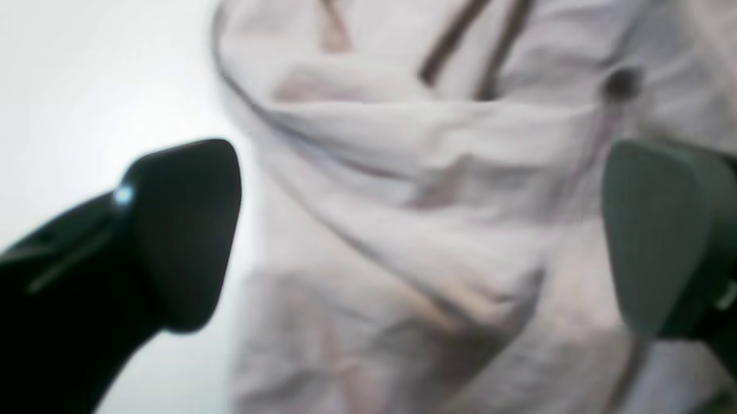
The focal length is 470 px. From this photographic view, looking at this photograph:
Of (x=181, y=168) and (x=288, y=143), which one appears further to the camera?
(x=288, y=143)

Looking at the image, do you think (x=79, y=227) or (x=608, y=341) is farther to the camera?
(x=608, y=341)

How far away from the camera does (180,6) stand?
0.247 metres

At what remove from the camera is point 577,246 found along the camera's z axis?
0.193 meters

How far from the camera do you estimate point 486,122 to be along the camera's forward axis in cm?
19.9

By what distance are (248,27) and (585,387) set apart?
8.77 inches

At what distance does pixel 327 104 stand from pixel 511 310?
0.401 ft

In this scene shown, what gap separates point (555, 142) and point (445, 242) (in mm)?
64

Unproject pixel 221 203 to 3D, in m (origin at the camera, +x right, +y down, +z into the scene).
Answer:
(-0.027, -0.001, 0.093)

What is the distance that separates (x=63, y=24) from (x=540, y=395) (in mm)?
286

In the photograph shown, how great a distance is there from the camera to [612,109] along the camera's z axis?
21.1 cm

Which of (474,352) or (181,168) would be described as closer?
(181,168)

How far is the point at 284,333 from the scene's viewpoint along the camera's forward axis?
0.207 metres

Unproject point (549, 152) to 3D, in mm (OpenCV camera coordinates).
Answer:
(78, -24, 194)

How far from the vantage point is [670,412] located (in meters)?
0.173

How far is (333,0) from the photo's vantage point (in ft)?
0.780

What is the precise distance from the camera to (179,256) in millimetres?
82
